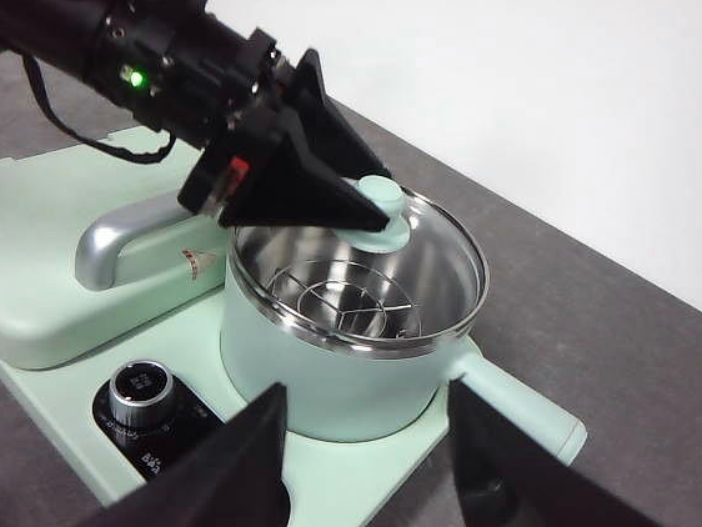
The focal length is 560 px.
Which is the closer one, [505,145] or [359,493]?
[359,493]

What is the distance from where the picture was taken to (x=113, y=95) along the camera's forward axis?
256 millimetres

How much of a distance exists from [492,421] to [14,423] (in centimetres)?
36.3

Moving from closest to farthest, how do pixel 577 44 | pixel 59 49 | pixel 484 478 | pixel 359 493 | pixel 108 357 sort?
pixel 484 478
pixel 59 49
pixel 359 493
pixel 108 357
pixel 577 44

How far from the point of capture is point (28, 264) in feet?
1.151

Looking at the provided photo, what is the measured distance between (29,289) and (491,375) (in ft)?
0.898

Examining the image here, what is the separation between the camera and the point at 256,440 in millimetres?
96

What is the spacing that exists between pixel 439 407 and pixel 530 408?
8.3 cm

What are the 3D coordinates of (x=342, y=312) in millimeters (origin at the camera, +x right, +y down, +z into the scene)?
(-6, 34, 390)

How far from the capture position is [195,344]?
0.373 meters

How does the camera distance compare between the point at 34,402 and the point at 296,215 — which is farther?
the point at 34,402

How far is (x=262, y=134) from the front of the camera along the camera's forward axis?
248mm

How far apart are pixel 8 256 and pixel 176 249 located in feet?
0.321

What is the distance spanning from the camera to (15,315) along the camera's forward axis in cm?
32.2

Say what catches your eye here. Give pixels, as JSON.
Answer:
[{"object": "wire rack", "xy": [345, 299]}]

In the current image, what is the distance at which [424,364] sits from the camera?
306mm

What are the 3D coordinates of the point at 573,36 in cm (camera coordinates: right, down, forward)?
(24.7, -25.1, 62.2)

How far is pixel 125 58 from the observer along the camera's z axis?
0.798ft
